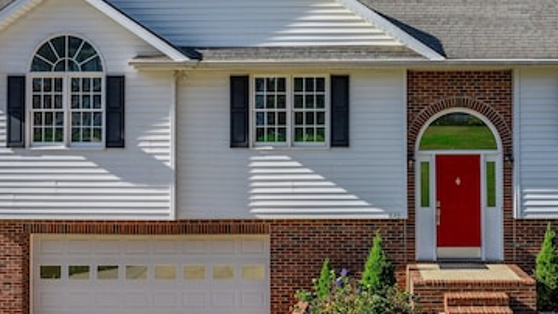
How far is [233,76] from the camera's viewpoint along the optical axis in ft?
38.2

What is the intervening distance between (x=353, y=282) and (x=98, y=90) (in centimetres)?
563

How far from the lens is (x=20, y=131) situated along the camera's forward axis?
11.9 m

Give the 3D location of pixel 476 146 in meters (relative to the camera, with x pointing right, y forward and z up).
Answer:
(3.67, 11.57, 0.18)

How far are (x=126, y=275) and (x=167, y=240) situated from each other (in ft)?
3.37

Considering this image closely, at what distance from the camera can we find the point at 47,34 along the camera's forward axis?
11630mm

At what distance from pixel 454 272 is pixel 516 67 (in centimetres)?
381

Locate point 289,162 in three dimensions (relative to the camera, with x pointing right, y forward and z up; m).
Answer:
(0.21, 11.57, -0.09)

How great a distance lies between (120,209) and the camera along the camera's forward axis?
11691 millimetres

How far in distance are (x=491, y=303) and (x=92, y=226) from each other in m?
7.20

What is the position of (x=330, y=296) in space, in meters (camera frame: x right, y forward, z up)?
(0.74, 9.17, -1.98)

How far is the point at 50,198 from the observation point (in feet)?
39.1

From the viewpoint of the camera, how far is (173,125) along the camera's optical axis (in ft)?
37.7

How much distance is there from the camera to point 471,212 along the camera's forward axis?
38.3 ft

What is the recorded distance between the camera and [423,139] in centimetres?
1158

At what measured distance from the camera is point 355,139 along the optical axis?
1144cm

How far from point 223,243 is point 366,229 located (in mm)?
2685

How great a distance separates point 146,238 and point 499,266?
257 inches
